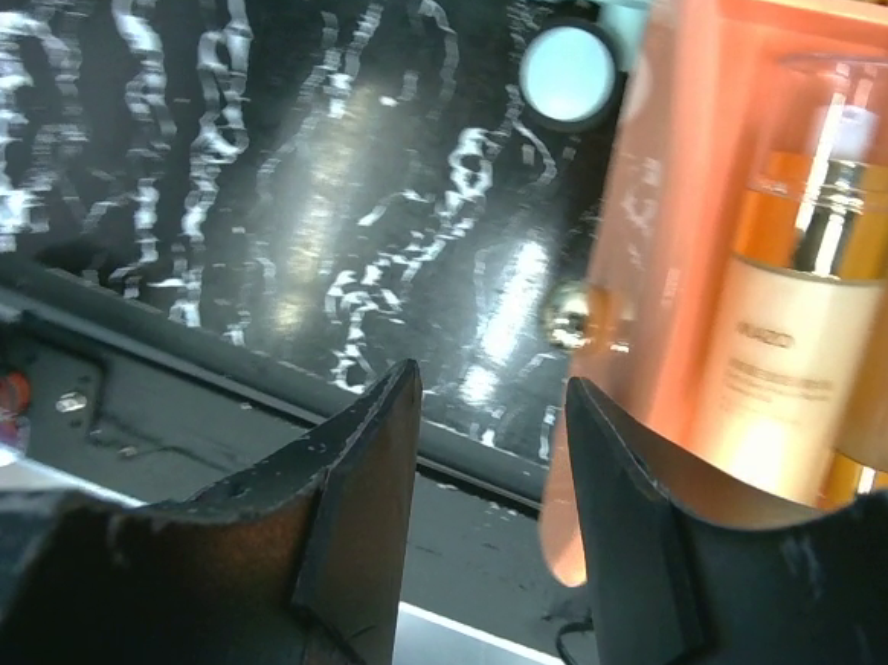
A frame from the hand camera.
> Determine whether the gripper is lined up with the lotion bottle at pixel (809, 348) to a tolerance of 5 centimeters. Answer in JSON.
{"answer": false}
